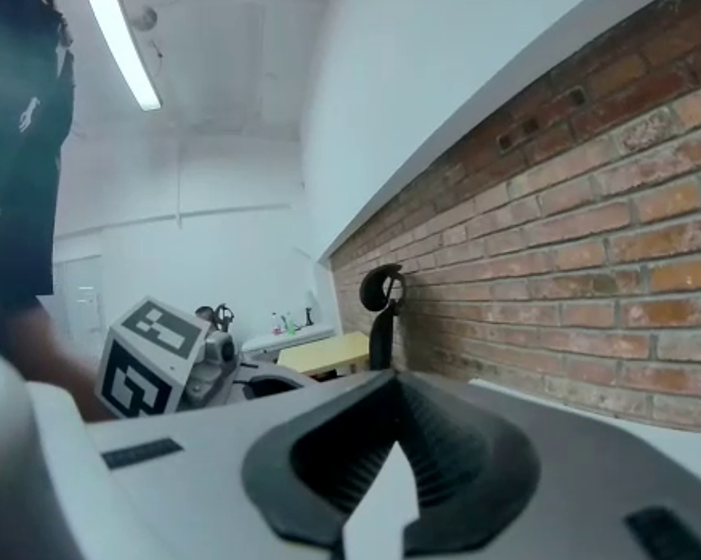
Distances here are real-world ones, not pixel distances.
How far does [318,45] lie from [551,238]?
2252 mm

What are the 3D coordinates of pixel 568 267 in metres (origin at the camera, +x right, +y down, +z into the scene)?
(0.408, -0.016, 0.342)

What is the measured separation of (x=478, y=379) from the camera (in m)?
0.65

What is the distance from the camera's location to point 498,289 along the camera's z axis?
53.3cm

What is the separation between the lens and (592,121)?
22.8 centimetres

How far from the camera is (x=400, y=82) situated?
559mm

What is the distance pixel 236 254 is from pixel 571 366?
2.63 m

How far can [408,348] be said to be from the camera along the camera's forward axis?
108.4cm

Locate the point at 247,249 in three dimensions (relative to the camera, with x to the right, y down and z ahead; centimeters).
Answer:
(-103.8, -29.0, 244.5)

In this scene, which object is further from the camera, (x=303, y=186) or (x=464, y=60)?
(x=303, y=186)

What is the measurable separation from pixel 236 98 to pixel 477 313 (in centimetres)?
297.4

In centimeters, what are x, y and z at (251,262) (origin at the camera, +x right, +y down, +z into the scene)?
(-99.6, -16.3, 244.0)

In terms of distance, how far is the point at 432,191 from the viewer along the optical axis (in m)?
0.73

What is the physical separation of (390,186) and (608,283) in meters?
0.70

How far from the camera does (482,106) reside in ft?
1.22

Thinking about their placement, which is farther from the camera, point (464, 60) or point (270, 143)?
point (270, 143)

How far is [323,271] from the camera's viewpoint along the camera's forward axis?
8.371ft

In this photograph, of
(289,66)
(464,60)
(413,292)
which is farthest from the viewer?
(289,66)

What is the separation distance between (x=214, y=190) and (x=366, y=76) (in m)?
2.24

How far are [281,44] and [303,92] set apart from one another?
24.94 inches

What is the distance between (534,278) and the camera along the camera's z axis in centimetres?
42.3

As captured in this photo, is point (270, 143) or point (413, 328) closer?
point (413, 328)

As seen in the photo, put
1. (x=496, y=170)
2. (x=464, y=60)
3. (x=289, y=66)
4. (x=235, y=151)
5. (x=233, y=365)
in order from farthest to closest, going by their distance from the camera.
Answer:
(x=235, y=151) > (x=289, y=66) > (x=496, y=170) > (x=464, y=60) > (x=233, y=365)
